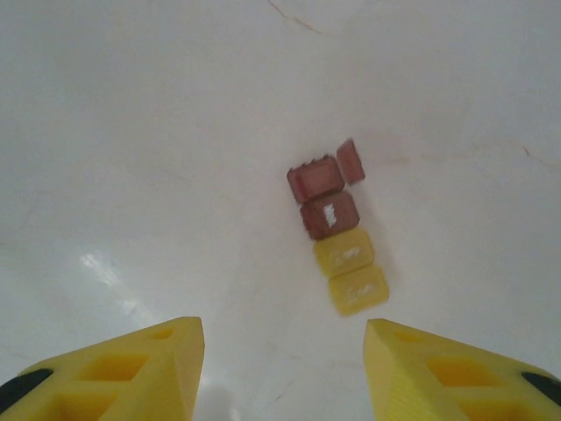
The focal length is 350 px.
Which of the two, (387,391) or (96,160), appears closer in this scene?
(387,391)

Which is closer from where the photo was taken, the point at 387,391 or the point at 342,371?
the point at 387,391

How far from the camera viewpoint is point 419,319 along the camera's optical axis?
27.1cm

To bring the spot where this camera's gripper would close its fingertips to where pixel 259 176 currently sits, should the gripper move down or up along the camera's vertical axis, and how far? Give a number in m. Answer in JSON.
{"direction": "up", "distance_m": 0.061}

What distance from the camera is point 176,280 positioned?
279mm

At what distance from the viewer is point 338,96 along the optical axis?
278 millimetres

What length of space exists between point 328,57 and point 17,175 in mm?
277

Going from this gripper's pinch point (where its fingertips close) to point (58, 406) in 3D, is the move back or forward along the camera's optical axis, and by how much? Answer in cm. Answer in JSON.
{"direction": "back", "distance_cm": 3.5}

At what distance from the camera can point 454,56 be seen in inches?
10.84

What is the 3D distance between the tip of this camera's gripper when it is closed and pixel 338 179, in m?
0.17

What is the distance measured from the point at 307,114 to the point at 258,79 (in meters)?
0.05

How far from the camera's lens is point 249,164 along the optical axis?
0.28 metres

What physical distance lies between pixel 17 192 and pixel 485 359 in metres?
0.34

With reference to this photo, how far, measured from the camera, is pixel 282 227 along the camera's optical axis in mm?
277

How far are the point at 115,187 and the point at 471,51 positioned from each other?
0.31m

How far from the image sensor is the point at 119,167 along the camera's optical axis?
284 millimetres

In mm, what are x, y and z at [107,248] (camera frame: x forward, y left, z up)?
(282, 141, -31)

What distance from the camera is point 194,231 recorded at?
28.0cm

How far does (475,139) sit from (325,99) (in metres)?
0.12

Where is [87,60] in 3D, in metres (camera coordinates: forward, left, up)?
(0.287, 0.161, 0.127)

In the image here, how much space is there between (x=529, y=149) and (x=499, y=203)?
0.160 feet

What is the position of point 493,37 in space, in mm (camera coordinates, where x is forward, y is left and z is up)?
(274, -173, 139)

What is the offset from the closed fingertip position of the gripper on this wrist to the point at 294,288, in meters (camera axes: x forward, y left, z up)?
(0.181, -0.012, -0.029)

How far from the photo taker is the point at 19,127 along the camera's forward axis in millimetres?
288
